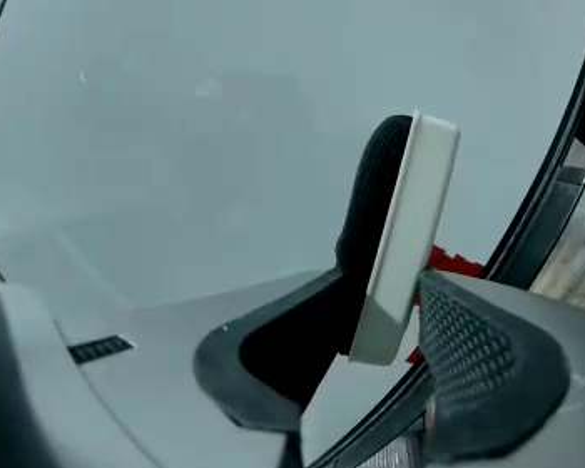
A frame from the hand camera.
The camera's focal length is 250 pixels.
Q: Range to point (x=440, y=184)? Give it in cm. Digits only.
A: 8.7
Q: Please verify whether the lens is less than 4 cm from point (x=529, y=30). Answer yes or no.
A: no
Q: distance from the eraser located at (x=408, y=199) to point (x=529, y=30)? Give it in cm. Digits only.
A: 16.4
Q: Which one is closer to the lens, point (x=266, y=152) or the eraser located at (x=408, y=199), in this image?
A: eraser located at (x=408, y=199)
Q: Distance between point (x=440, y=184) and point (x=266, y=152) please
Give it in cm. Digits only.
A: 11.8
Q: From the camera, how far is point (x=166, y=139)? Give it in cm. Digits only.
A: 18.8
